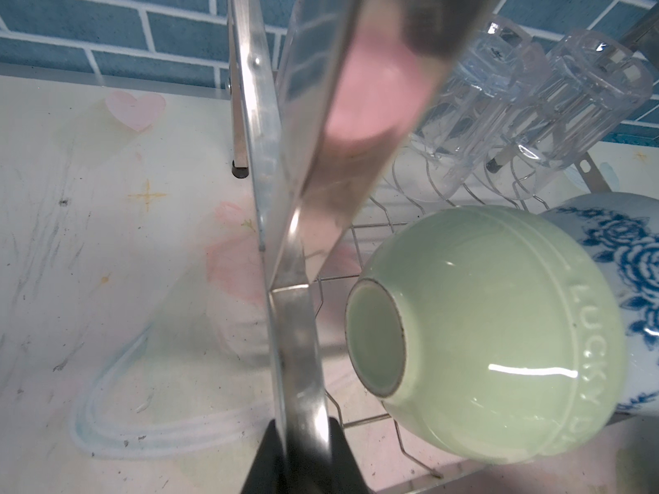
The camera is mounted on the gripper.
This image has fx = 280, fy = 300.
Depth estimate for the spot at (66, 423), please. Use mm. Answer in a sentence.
The scene depth at the spot at (66, 423) is 151 mm.

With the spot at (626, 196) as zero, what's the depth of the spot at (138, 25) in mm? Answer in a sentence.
The front-to-back separation from the spot at (626, 196) back to the spot at (138, 25) is 92 mm.

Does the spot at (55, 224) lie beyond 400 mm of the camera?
no

